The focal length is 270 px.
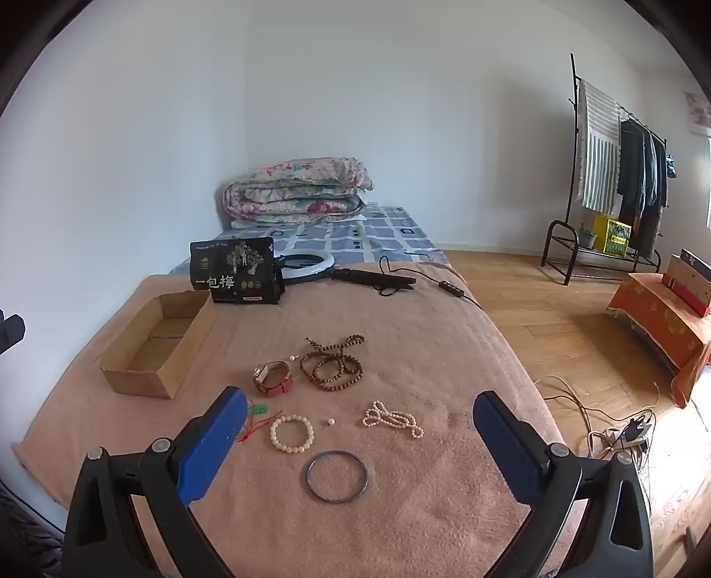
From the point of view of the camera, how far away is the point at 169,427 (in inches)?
11.92

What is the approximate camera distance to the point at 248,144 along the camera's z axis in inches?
57.49

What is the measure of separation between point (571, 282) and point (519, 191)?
767 mm

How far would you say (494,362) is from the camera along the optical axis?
1.397 feet

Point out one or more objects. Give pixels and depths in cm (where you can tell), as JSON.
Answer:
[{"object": "plug", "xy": [630, 434]}, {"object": "brown bead necklace", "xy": [333, 363]}, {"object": "cream bead bracelet", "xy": [291, 434]}, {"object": "pink blanket", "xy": [422, 502], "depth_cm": 23.8}, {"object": "white pearl string", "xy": [391, 419]}, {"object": "red strap", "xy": [272, 378], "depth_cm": 40.4}]

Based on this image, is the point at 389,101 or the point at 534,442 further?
the point at 389,101

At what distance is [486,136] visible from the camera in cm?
145.0

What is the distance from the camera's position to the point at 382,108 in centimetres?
138.1

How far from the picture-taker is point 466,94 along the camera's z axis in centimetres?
129.8

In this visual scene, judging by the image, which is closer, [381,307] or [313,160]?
[381,307]

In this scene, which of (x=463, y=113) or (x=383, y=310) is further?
(x=463, y=113)

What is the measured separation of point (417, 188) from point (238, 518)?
1.86m

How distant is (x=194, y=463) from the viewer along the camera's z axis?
65 mm

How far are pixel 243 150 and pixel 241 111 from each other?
27.2cm

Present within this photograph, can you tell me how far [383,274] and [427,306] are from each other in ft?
0.47

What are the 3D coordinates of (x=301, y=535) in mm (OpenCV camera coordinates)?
(-57, 234, 205)

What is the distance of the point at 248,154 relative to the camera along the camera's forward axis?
4.925ft

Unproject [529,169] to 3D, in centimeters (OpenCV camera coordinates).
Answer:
(127.9, -103.5, 154.5)
